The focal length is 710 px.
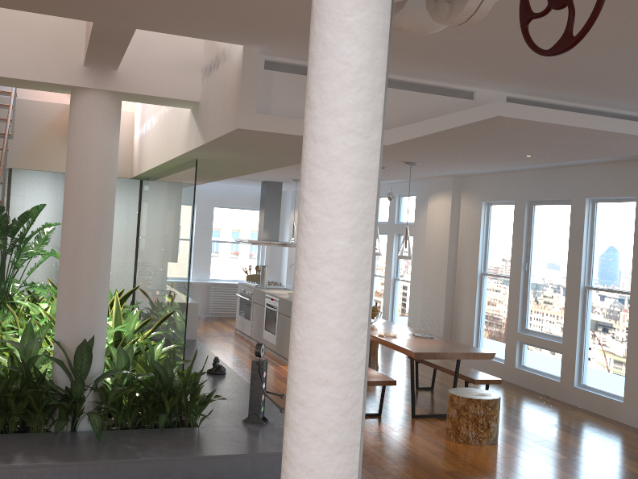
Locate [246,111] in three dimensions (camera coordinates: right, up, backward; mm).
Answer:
(-388, 679, -3787)

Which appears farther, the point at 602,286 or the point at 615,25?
the point at 602,286

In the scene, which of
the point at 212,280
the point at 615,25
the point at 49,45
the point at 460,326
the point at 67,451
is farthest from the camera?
the point at 212,280

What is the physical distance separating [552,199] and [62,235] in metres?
6.00

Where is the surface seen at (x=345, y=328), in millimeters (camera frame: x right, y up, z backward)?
(32, -108, -873)

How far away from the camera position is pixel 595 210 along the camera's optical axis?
26.5ft

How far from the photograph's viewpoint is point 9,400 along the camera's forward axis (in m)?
4.38

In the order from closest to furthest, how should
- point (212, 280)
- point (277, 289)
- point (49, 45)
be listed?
1. point (49, 45)
2. point (277, 289)
3. point (212, 280)

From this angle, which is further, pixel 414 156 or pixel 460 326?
pixel 460 326

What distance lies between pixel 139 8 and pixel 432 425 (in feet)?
16.1

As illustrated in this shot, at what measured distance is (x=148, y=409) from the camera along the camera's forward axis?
4781 millimetres

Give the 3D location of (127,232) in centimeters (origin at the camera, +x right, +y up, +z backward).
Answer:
(-240, 9, -893)

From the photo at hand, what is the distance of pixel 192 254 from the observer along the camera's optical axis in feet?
44.9

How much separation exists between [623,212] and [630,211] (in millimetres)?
95

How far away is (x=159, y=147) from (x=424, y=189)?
5934mm

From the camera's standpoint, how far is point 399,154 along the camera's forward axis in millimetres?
6665

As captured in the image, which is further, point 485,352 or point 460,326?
point 460,326

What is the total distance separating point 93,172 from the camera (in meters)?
4.61

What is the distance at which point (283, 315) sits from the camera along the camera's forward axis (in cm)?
971

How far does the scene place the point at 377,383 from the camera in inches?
267

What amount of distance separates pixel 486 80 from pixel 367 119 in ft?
11.7

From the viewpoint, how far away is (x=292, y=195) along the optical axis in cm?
1378

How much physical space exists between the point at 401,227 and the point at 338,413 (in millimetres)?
11464
